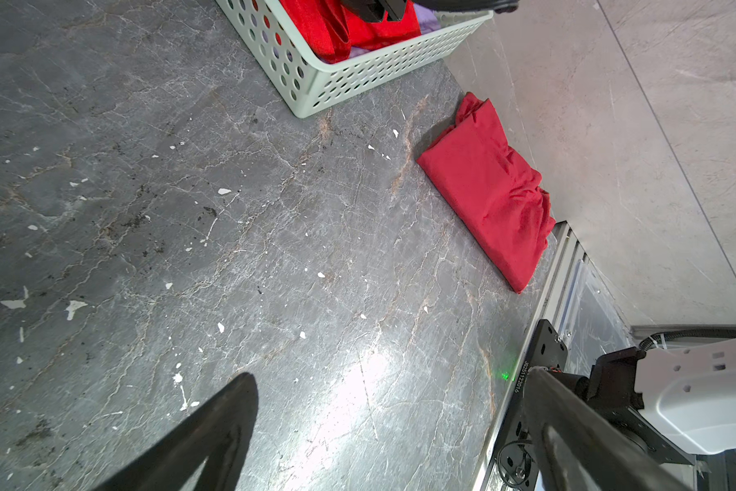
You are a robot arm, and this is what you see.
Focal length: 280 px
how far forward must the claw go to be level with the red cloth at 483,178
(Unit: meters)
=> About 0.324 meters along the axis.
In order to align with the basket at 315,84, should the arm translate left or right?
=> My answer: left.
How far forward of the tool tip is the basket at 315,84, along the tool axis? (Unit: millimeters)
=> 209 millimeters.
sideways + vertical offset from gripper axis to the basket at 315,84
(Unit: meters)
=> It's 0.064 meters to the left and 0.091 meters up in the gripper's frame.
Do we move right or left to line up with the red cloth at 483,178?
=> Hmm, right.
